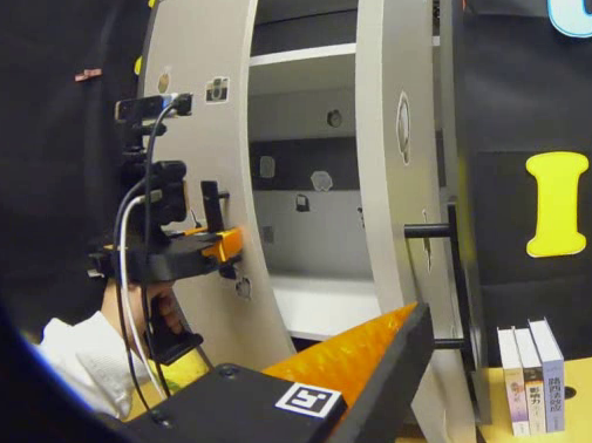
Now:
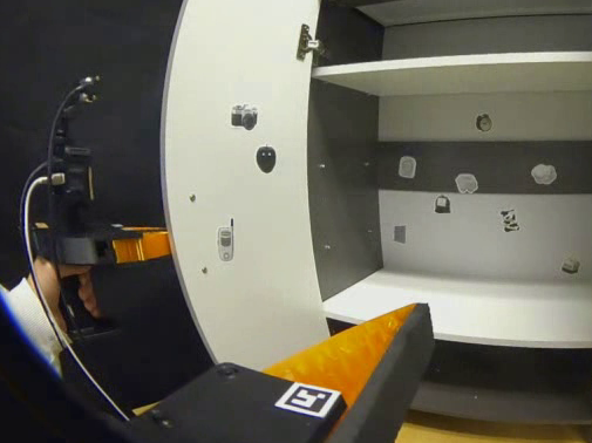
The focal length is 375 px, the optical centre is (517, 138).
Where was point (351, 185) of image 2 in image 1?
hidden
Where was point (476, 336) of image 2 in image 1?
[322, 337]
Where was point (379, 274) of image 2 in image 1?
hidden
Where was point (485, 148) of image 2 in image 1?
[337, 144]
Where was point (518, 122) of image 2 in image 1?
hidden
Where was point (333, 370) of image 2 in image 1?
on the gripper
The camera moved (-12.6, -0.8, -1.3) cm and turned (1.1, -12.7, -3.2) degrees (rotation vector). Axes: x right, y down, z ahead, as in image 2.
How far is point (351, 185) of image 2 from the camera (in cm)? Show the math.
Match in image 1: hidden, so can't triangulate
Depth by eye ≈ 61.1 cm
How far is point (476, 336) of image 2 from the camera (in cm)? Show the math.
Match in image 1: (322, 337)
Lens distortion: too large to triangulate
Depth by eye ≈ 42.7 cm
